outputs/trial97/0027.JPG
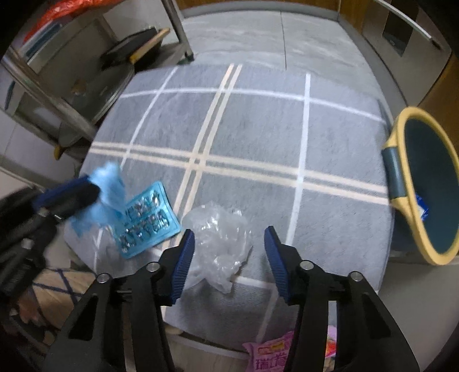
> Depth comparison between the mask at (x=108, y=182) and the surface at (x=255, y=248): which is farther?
the surface at (x=255, y=248)
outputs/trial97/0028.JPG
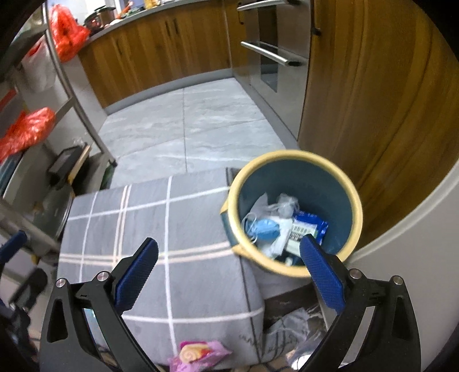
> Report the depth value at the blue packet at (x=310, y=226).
0.394 m
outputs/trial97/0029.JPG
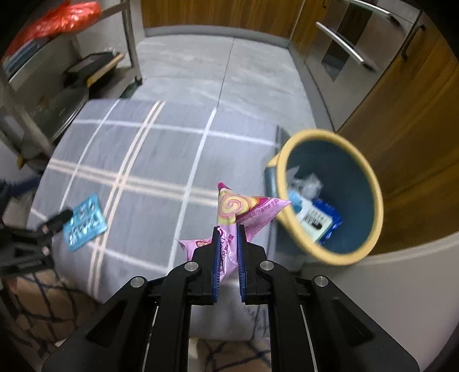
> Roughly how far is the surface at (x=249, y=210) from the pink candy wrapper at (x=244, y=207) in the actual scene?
0.005 m
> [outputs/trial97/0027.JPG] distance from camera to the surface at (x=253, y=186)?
0.192 m
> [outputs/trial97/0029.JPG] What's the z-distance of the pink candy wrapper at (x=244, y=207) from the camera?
0.129 m
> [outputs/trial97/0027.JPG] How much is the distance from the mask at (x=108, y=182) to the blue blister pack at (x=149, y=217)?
0.089 m
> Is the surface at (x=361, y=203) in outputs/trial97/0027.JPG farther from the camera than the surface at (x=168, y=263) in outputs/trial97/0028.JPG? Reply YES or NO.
NO
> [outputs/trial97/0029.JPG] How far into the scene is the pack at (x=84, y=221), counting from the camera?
0.215 m
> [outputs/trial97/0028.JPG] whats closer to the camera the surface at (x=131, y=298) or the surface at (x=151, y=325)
the surface at (x=131, y=298)
